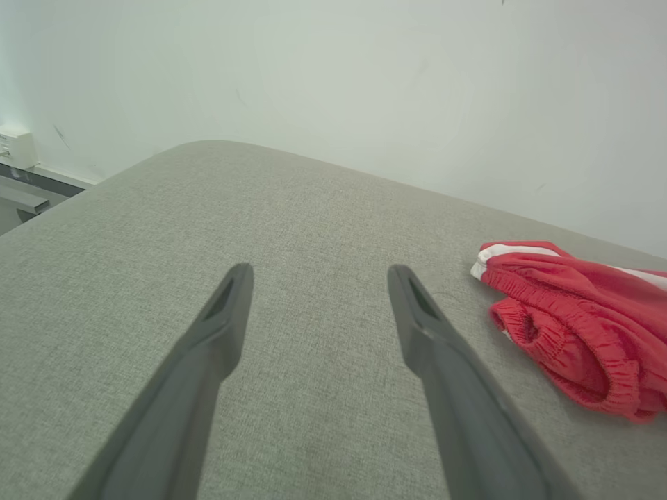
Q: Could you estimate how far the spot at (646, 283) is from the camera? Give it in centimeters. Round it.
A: 27 centimeters or so.
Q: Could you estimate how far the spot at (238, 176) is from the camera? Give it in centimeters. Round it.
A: 38 centimeters or so.
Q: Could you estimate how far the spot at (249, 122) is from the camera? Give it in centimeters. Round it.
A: 66 centimeters or so.
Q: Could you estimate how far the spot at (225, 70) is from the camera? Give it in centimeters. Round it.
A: 62 centimeters or so.
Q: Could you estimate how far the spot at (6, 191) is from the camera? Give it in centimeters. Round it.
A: 73 centimeters or so.
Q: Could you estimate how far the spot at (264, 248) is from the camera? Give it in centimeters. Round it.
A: 28 centimeters or so.
